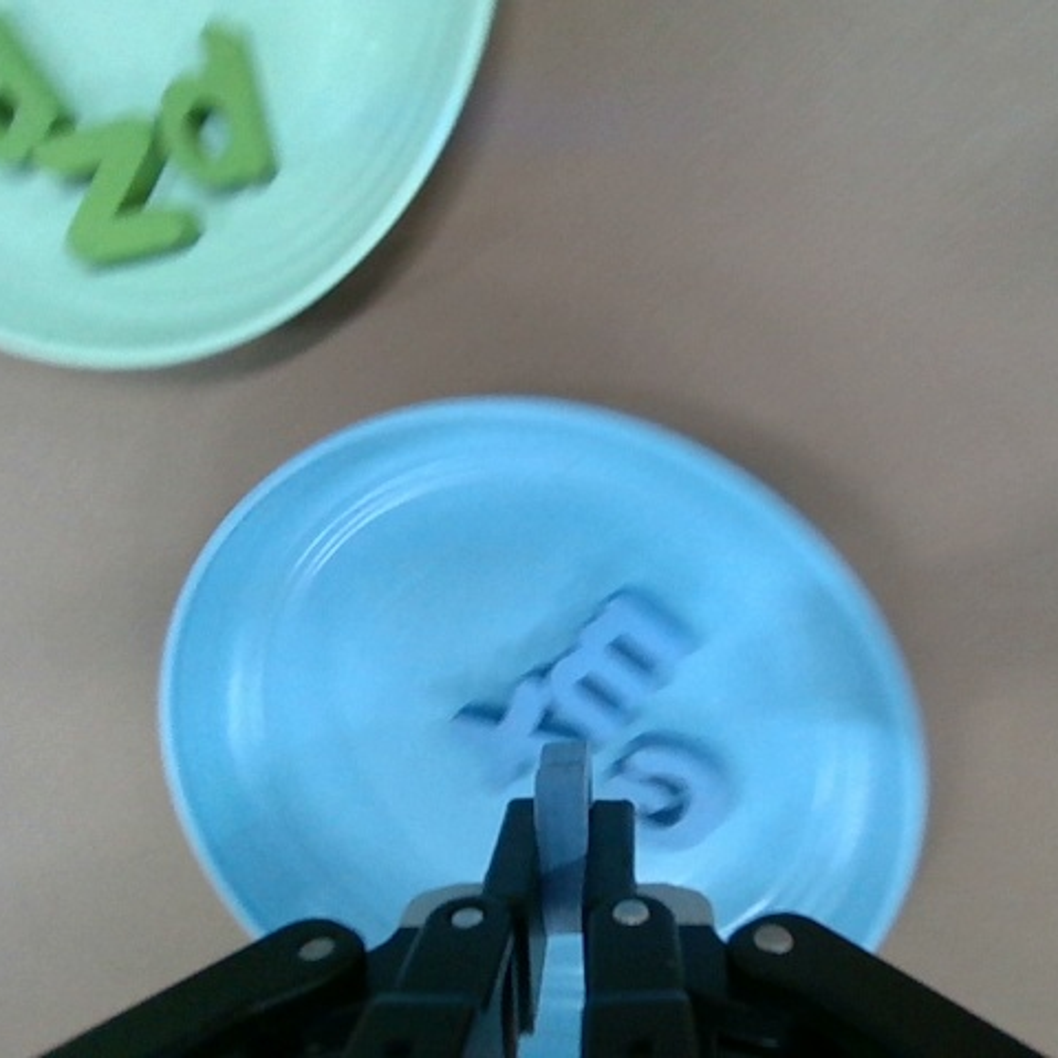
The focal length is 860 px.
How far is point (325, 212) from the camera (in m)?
0.205
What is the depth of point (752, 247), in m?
0.202
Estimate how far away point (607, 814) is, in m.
0.150
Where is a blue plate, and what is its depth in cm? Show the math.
Position in the image: (472, 583)
Opposite edges: (164, 668), (904, 675)
Span in pixels = √((904 - 164)² + (675 - 668)²) = 740 px
Actual span ≈ 19.3 cm
Depth = focal length · actual span / span in pixels = 860 · 19.3 / 740 = 22.4 cm
